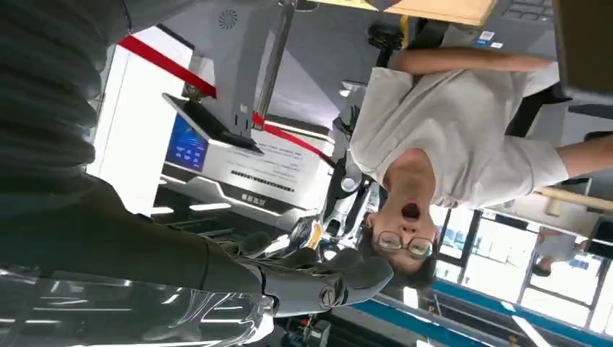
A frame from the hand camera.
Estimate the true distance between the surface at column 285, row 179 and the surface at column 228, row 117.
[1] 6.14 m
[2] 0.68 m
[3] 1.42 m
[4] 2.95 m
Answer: [1]
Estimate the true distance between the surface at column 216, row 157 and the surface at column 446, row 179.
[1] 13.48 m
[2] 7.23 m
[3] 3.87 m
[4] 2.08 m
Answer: [2]
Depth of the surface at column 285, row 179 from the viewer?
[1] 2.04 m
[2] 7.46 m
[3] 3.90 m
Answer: [2]
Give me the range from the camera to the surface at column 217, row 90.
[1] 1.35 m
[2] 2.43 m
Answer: [1]
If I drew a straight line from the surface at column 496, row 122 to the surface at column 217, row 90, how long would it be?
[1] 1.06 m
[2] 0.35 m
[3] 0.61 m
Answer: [1]
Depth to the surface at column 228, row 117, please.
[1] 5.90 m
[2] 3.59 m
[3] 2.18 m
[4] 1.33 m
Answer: [4]
